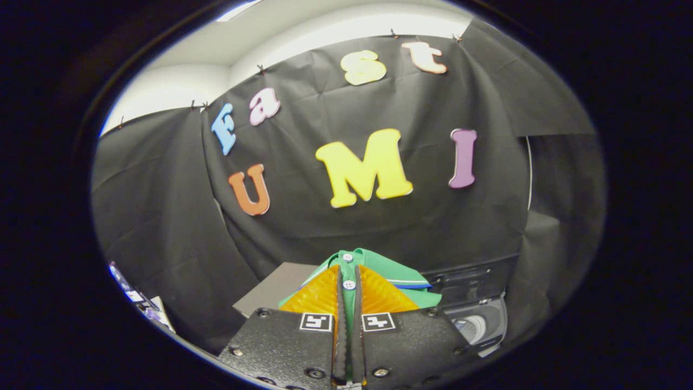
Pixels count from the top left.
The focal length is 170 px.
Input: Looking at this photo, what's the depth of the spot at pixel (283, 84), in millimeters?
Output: 643 millimeters
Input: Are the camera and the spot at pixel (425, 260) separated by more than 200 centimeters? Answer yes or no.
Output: no
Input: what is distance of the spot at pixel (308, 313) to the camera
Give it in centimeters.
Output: 6.5 centimeters
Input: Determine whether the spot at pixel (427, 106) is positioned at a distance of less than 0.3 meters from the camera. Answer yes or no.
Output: no
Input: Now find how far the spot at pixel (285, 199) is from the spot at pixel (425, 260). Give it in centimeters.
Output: 80.0 centimeters
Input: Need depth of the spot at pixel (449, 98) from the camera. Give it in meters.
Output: 0.548 meters
